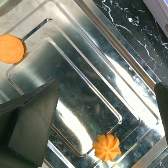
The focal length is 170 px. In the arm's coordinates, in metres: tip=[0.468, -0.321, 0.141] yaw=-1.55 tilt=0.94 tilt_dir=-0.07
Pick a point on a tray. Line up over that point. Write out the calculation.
Tray: pixel (79, 9)
Where the gripper would land: (99, 81)
Gap right in the image ~ -0.034 m
Gap up in the image ~ 0.112 m
Image right, in the arm's axes = (cos(yaw), sin(yaw)) = (cos(-1.55), sin(-1.55)) = (0.021, -1.000)
Image up, in the arm's axes = (-sin(yaw), cos(yaw)) = (1.000, 0.021)
Move = gap right * image right + gap up * image up = -0.034 * (0.021, -1.000) + 0.112 * (1.000, 0.021) = (0.111, 0.036) m
Goal = tip + move = (0.468, -0.321) + (0.111, 0.036) = (0.579, -0.285) m
Length of the move = sqrt(0.111**2 + 0.036**2) = 0.117 m
Lined up to begin with (within 0.02 m)? 0.117 >= 0.02, so no
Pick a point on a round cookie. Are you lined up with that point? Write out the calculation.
Round cookie: pixel (9, 49)
Where the gripper would land: (99, 81)
Gap right in the image ~ -0.133 m
Gap up in the image ~ 0.047 m
Image right, in the arm's axes = (cos(yaw), sin(yaw)) = (cos(-1.55), sin(-1.55)) = (0.021, -1.000)
Image up, in the arm's axes = (-sin(yaw), cos(yaw)) = (1.000, 0.021)
Move = gap right * image right + gap up * image up = -0.133 * (0.021, -1.000) + 0.047 * (1.000, 0.021) = (0.044, 0.134) m
Goal = tip + move = (0.468, -0.321) + (0.044, 0.134) = (0.512, -0.187) m
Length of the move = sqrt(0.044**2 + 0.134**2) = 0.141 m
Lined up (within 0.02 m)? 0.141 >= 0.02, so no
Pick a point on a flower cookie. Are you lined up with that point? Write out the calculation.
Flower cookie: pixel (107, 147)
Where the gripper would land: (99, 81)
Gap right in the image ~ 0.013 m
Gap up in the image ~ -0.099 m
Image right, in the arm's axes = (cos(yaw), sin(yaw)) = (cos(-1.55), sin(-1.55)) = (0.021, -1.000)
Image up, in the arm's axes = (-sin(yaw), cos(yaw)) = (1.000, 0.021)
Move = gap right * image right + gap up * image up = 0.013 * (0.021, -1.000) + (-0.099) * (1.000, 0.021) = (-0.099, -0.015) m
Goal = tip + move = (0.468, -0.321) + (-0.099, -0.015) = (0.369, -0.336) m
Length of the move = sqrt((-0.099)**2 + (-0.015)**2) = 0.100 m
Lined up (within 0.02 m)? 0.100 >= 0.02, so no
